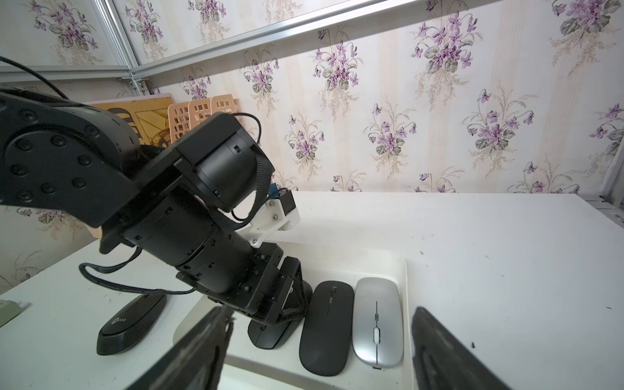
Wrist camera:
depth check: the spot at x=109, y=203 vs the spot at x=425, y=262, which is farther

Comparing how far the spot at x=109, y=203 and the spot at x=425, y=262 are from the camera, the farther is the spot at x=425, y=262.

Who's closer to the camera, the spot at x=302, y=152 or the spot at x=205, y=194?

Of the spot at x=302, y=152 and the spot at x=205, y=194, nearest the camera position is the spot at x=205, y=194.

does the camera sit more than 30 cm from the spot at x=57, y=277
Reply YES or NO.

YES

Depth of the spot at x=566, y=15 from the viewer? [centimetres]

Measured from the camera, the spot at x=566, y=15 is 38.1 cm away.

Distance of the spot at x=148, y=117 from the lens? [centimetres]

The depth of the spot at x=148, y=117 is 61.6 cm.

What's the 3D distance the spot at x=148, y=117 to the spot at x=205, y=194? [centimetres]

A straight line from the spot at x=148, y=117 to the spot at x=205, y=194 would be 60.7 cm long.

